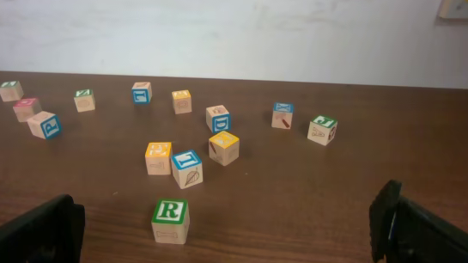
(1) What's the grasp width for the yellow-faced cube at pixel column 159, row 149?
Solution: 31 millimetres
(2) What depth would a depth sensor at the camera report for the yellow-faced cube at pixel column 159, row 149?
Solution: 359 millimetres
